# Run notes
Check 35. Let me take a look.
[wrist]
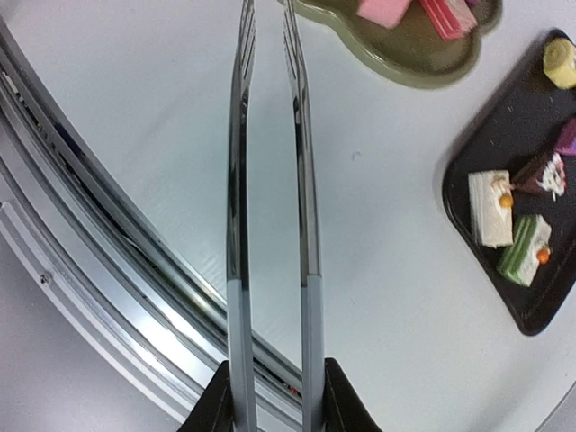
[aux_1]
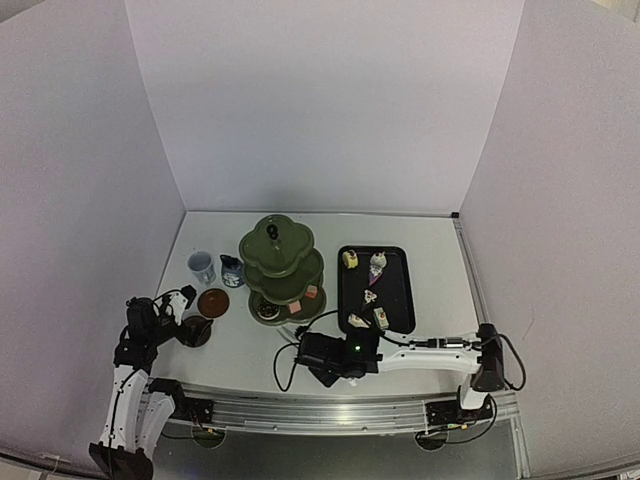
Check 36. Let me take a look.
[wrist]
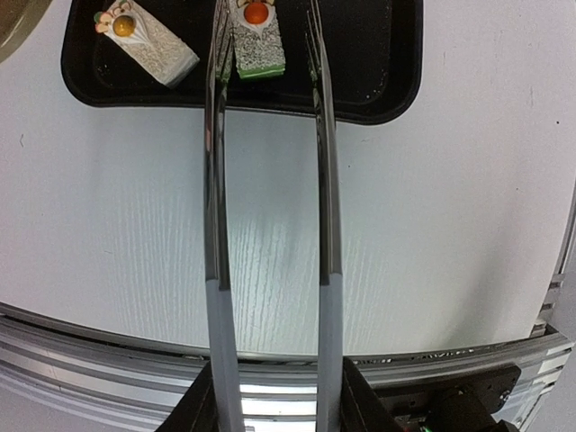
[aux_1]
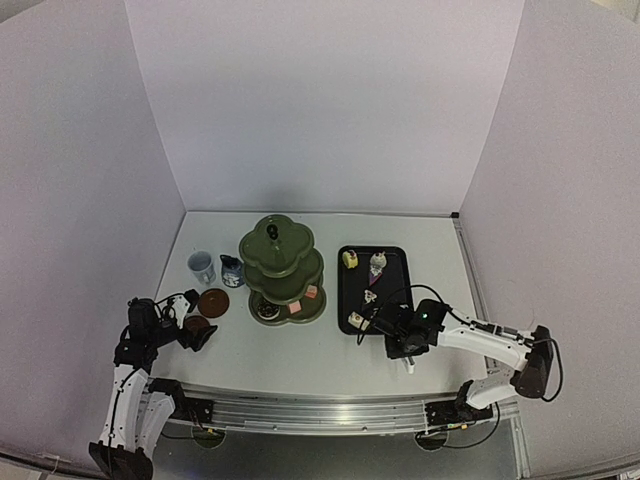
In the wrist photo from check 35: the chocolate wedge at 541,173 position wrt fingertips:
10 inches right, 1 inch up, 6 inches forward.
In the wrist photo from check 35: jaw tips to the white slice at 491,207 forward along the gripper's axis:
6 inches.
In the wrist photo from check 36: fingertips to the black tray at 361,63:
2 inches right, 4 inches up, 6 inches forward.
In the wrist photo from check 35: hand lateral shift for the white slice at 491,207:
7 inches right.
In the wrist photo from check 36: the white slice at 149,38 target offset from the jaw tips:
3 inches left, 5 inches up, 5 inches forward.
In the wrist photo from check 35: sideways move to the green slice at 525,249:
9 inches right.
